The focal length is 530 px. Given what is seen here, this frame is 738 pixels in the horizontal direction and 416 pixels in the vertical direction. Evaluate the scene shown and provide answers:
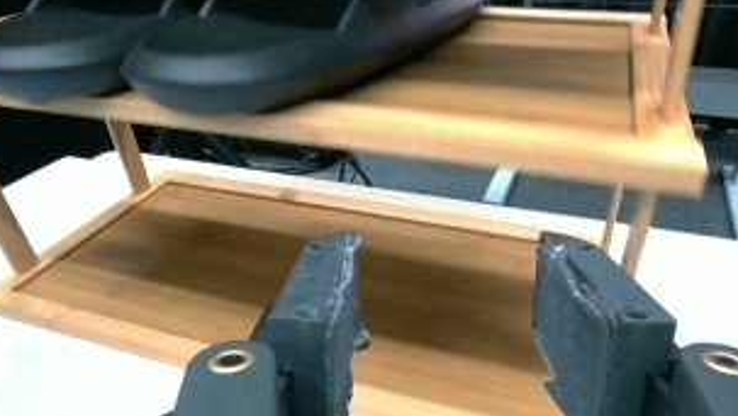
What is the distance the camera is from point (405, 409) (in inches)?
11.93

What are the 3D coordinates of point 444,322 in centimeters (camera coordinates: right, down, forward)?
(5.4, 8.1, 36.9)

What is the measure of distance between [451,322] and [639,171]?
0.718 feet

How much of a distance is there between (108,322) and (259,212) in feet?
0.553

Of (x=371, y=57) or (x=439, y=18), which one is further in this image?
(x=439, y=18)

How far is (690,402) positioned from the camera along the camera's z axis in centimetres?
5.8

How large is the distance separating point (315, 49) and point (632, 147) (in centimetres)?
12.7

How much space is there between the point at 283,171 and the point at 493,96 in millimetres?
1759

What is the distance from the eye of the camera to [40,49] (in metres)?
0.247

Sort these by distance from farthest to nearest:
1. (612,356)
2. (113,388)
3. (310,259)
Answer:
(113,388), (310,259), (612,356)

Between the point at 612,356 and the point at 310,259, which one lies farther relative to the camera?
the point at 310,259

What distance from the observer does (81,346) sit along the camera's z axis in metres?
0.380

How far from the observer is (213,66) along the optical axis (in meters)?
0.206

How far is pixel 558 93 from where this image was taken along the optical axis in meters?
0.239

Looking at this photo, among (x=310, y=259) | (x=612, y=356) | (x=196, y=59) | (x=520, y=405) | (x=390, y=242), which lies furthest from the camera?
(x=390, y=242)

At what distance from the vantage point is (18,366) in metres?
0.367

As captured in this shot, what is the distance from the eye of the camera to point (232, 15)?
26.3 cm

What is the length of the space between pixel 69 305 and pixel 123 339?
7.3 centimetres

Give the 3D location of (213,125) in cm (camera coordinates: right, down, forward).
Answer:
(-6.7, -3.5, 23.5)

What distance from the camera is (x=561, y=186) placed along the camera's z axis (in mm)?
1773

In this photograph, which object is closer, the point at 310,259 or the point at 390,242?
the point at 310,259

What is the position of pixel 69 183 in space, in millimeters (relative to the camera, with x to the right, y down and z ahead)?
(-327, -26, 599)
